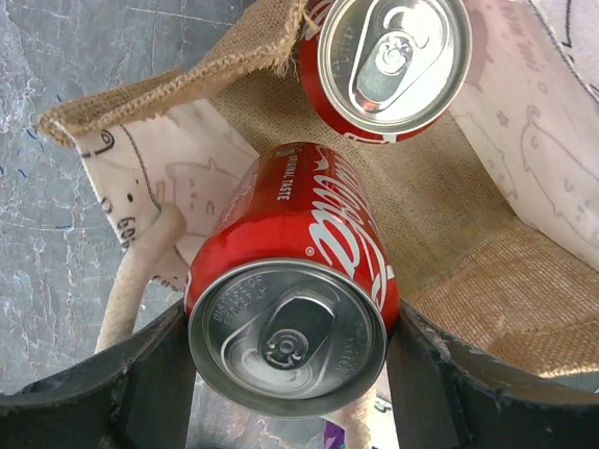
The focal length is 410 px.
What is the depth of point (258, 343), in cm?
10.9
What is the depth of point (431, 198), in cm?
27.7
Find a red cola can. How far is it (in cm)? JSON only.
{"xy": [294, 297], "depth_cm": 10.3}
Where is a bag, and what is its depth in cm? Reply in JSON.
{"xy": [432, 200], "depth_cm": 27.7}
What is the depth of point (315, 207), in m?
0.113
